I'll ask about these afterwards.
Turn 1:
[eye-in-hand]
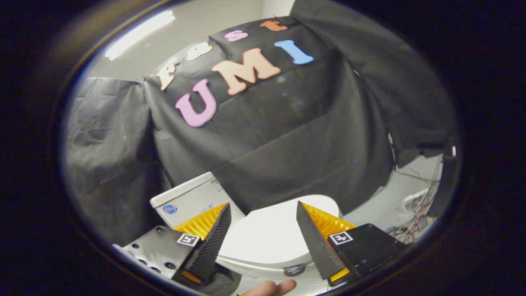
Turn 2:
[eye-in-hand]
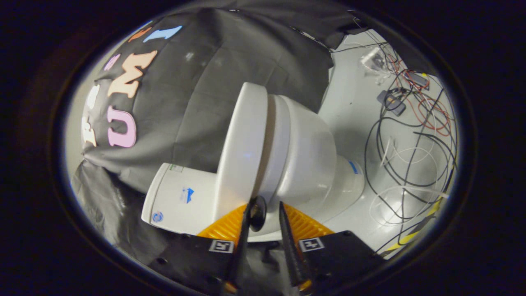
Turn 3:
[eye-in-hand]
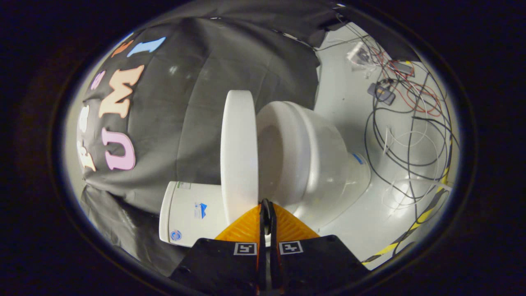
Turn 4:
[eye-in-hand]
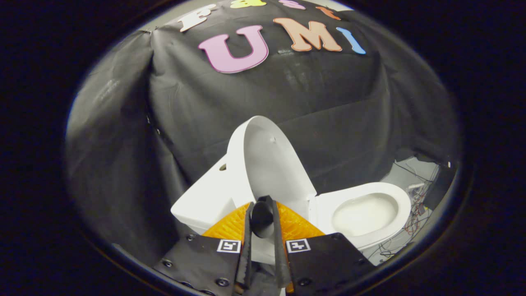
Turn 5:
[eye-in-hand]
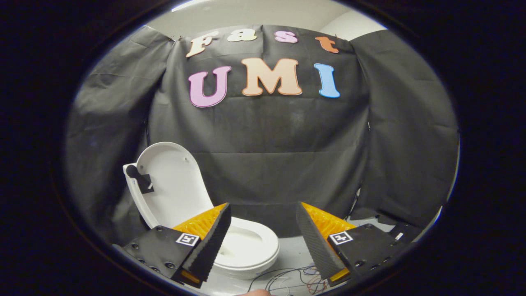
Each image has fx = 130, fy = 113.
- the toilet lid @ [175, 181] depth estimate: 47.1 centimeters.
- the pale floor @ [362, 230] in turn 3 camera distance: 30.3 centimeters.
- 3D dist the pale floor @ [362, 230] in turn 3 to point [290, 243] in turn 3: 46.9 centimeters.
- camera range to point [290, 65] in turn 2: 57.0 centimeters.
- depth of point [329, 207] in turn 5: 79.6 centimeters.
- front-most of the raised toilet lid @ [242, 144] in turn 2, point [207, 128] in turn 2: The raised toilet lid @ [242, 144] in turn 2.
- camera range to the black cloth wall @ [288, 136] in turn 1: 72.0 centimeters.
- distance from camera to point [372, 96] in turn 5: 69.1 centimeters.
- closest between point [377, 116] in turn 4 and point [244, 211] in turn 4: Point [244, 211] in turn 4.
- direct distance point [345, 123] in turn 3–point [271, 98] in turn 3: 39.9 centimeters.
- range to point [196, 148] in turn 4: 56.9 centimeters.
